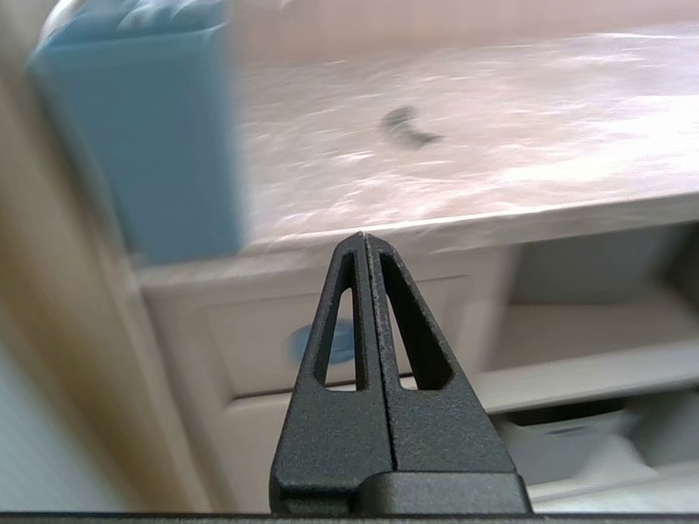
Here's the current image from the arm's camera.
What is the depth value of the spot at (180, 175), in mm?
Roughly 330 mm.
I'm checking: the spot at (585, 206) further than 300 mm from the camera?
Yep.
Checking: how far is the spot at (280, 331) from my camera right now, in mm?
Roughly 526 mm.
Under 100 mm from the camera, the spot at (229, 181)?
Nope.
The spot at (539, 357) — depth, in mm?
Roughly 804 mm.
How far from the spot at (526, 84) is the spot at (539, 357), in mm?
Roughly 433 mm.
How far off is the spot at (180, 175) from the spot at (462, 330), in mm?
Roughly 384 mm.
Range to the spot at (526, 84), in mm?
Roughly 640 mm.
